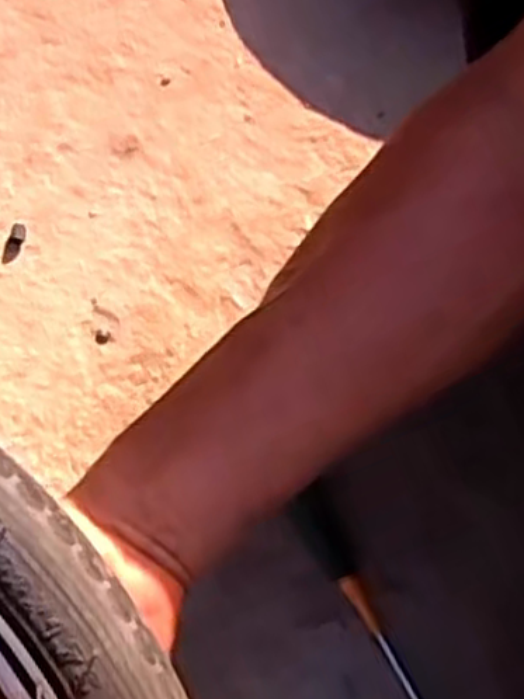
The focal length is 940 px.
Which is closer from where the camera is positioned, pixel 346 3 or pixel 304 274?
pixel 304 274

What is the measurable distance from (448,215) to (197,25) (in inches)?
15.08

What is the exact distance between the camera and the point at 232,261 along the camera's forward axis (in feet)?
2.083

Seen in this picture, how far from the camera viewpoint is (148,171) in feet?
2.131

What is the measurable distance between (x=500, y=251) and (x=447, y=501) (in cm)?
27.1

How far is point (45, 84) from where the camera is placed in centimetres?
66.3

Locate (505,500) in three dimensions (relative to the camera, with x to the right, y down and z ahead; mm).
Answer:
(148, 89, 615)

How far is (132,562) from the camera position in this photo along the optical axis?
1.261 ft

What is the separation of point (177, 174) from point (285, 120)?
9.2 centimetres

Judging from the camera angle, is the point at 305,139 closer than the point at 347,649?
No

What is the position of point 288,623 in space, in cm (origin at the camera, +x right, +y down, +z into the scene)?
(1.4, 15.4, 57.5)

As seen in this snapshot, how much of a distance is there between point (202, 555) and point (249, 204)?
0.313 meters

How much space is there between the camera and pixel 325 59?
70.2 centimetres

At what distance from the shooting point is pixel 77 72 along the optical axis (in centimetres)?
66.3

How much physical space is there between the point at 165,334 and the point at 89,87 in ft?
0.645

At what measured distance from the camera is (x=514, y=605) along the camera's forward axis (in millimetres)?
593

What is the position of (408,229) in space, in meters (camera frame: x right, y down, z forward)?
(0.058, -0.049, 0.380)

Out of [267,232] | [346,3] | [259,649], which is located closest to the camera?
[259,649]

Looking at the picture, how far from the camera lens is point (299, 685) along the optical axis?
22.23 inches

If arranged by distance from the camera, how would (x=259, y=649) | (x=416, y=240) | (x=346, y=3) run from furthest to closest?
(x=346, y=3), (x=259, y=649), (x=416, y=240)

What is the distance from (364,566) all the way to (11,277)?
287 millimetres

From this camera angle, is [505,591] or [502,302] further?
[505,591]

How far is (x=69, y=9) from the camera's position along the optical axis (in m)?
0.674
